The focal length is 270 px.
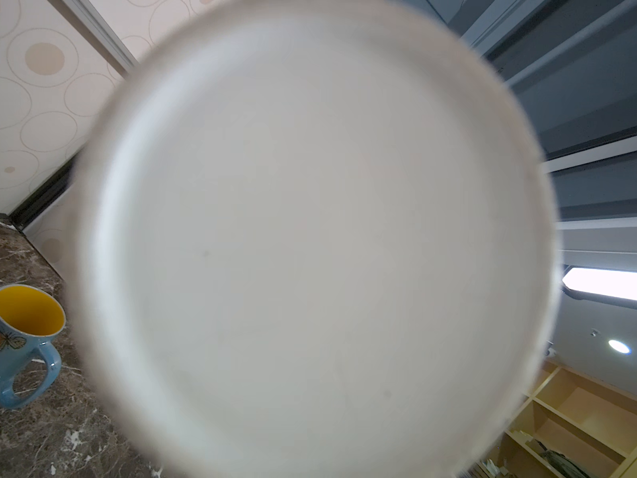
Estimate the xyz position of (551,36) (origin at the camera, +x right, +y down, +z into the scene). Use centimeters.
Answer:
(165.9, -136.5, 212.3)

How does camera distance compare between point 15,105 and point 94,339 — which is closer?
point 94,339

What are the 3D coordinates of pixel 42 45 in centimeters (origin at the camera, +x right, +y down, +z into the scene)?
(-45.7, -30.1, 39.4)

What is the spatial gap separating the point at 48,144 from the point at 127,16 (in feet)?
1.014

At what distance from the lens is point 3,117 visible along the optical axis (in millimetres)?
420

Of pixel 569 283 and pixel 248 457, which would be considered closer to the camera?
pixel 248 457

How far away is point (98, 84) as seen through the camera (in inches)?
20.25

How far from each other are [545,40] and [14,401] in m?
3.180

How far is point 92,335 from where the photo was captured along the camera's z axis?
6.8 centimetres

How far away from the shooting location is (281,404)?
0.075 m

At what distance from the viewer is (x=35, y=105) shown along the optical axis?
0.447 meters

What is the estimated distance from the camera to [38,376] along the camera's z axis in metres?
0.373

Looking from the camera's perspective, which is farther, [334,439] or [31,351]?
[31,351]

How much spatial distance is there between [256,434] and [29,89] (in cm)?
68.1

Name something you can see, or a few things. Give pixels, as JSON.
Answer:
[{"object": "blue mug", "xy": [28, 327]}]

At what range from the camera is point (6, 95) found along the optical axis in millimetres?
402

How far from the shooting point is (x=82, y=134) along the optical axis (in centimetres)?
56.9

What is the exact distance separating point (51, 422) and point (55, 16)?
0.586 m
